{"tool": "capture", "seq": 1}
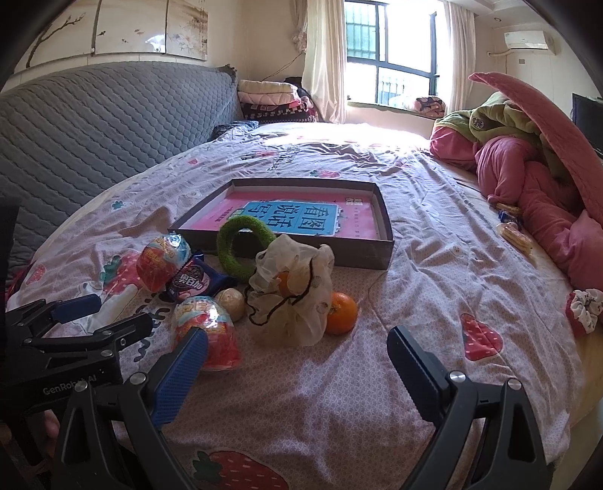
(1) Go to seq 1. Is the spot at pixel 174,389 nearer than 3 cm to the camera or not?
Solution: No
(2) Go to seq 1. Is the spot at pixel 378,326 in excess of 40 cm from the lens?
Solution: No
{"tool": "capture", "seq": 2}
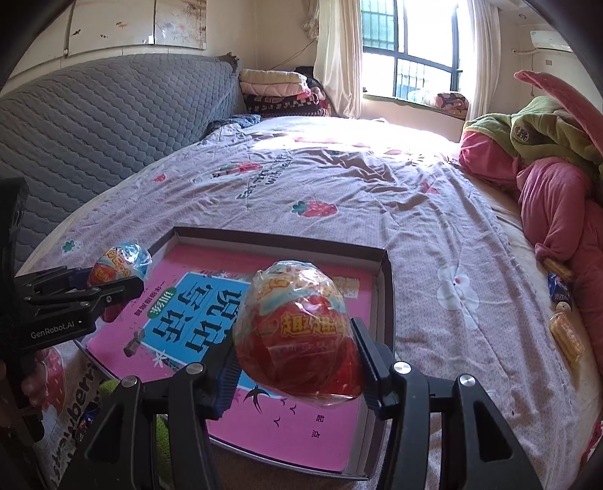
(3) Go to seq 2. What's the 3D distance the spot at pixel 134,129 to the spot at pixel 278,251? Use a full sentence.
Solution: The distance from the spot at pixel 134,129 to the spot at pixel 278,251 is 89.0 cm.
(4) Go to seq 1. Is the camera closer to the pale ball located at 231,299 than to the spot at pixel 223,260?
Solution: Yes
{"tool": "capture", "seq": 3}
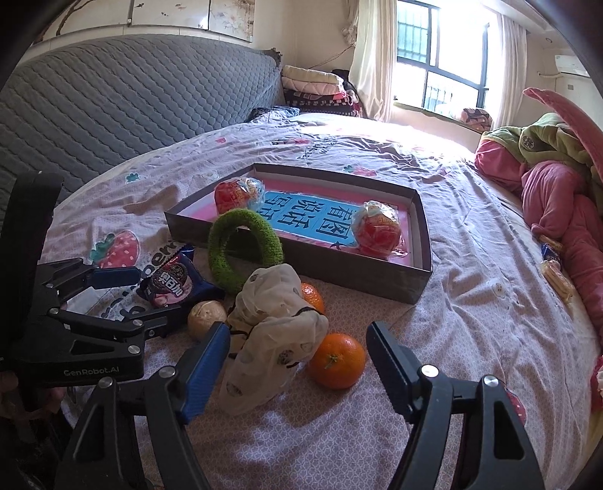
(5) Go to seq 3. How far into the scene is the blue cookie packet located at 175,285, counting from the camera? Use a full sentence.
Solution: As far as I can tell, the blue cookie packet located at 175,285 is 17.2 cm from the camera.
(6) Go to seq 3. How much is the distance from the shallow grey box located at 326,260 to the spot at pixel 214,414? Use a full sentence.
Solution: The 3D distance between the shallow grey box located at 326,260 and the spot at pixel 214,414 comes to 14.8 cm.
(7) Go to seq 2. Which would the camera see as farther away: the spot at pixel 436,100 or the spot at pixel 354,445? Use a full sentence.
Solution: Out of the spot at pixel 436,100 and the spot at pixel 354,445, the one further from the camera is the spot at pixel 436,100.
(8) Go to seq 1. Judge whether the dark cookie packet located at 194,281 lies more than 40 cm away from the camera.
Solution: No
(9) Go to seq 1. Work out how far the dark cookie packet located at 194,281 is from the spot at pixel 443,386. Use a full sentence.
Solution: Measured point to point, the dark cookie packet located at 194,281 and the spot at pixel 443,386 are 22.6 cm apart.
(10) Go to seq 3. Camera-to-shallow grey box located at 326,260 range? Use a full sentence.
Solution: Relative to the camera, the shallow grey box located at 326,260 sits at a depth of 19.7 cm.
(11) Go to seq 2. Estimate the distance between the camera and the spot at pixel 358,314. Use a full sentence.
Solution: Along the camera's viewing axis, the spot at pixel 358,314 is 21.4 cm out.
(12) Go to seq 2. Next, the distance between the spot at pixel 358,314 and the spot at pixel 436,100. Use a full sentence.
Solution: The real-world distance between the spot at pixel 358,314 and the spot at pixel 436,100 is approximately 284.0 cm.
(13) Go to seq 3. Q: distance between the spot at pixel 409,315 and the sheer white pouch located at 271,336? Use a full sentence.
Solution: As the crow flies, the spot at pixel 409,315 to the sheer white pouch located at 271,336 is 13.3 cm.
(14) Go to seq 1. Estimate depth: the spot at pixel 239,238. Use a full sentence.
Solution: The spot at pixel 239,238 has a depth from the camera of 27.0 cm.
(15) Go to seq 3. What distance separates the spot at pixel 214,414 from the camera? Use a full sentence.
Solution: The image puts the spot at pixel 214,414 at a depth of 11.6 cm.
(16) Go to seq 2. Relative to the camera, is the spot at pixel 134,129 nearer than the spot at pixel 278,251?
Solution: No
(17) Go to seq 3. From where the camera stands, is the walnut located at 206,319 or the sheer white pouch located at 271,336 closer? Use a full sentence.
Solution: In the depth comparison of the walnut located at 206,319 and the sheer white pouch located at 271,336, the closer one is the sheer white pouch.
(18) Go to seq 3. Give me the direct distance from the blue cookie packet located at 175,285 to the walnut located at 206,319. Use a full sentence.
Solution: The walnut located at 206,319 lies at a distance from the blue cookie packet located at 175,285 of about 4.5 cm.
